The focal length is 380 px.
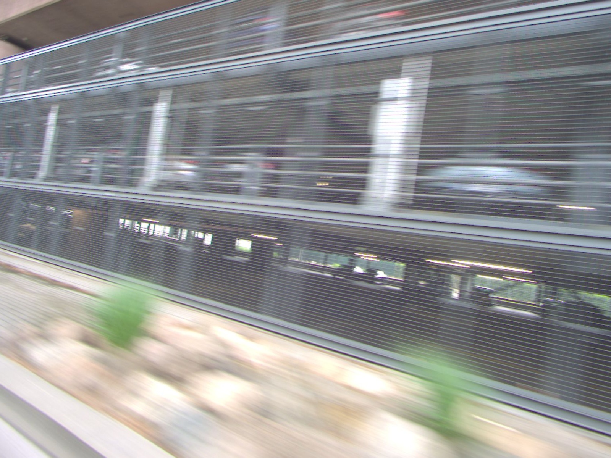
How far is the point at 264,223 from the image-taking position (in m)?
6.99

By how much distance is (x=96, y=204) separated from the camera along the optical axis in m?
9.09

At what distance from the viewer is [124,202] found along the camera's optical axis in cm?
915

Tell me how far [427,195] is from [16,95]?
1625 cm

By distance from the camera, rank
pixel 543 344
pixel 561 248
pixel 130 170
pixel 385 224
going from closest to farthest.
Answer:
pixel 561 248 < pixel 385 224 < pixel 130 170 < pixel 543 344

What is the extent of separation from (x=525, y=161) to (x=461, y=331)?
9106 mm

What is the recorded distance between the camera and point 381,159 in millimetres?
5622

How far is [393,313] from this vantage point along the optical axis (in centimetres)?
1443

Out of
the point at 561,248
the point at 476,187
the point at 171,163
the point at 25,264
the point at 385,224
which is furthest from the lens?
the point at 25,264

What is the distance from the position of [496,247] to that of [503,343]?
802 cm

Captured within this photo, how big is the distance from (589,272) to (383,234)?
8.79ft

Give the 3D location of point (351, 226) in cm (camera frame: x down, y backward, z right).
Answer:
(-3, -555, 68)

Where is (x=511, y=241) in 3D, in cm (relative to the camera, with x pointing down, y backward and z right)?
(14, -438, 243)

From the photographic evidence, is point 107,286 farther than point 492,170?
Yes

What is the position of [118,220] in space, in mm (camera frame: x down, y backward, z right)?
(-174, -8644, -4235)

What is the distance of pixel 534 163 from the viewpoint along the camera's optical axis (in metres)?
4.62

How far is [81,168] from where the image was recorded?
9441mm

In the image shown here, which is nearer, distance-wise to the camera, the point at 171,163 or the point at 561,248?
the point at 561,248

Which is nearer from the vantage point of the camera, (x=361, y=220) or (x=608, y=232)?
(x=608, y=232)

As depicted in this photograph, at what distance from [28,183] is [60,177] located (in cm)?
171

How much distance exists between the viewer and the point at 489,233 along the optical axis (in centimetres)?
453

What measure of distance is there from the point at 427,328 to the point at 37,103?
1365 centimetres

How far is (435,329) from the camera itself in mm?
12226
